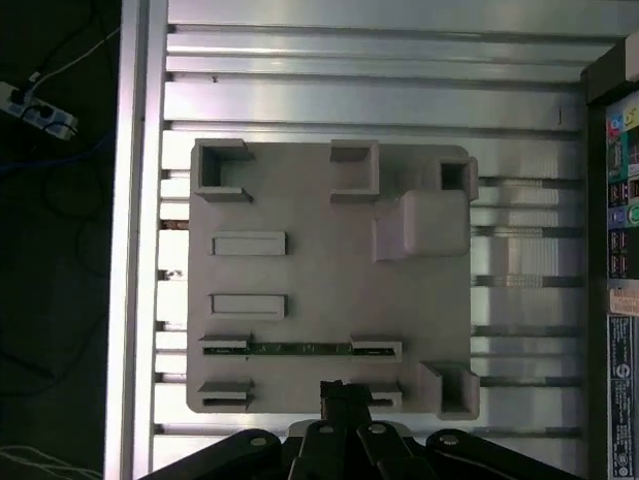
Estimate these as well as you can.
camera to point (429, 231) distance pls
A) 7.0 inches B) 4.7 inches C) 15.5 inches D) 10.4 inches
A)
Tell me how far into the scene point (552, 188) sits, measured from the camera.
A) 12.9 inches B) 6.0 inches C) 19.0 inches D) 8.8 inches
A)
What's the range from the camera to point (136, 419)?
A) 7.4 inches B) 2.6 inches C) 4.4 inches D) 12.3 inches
D)
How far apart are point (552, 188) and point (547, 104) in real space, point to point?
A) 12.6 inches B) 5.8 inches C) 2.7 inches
C)
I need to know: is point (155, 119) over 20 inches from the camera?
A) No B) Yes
A)
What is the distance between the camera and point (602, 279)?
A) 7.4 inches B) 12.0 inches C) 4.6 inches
B)
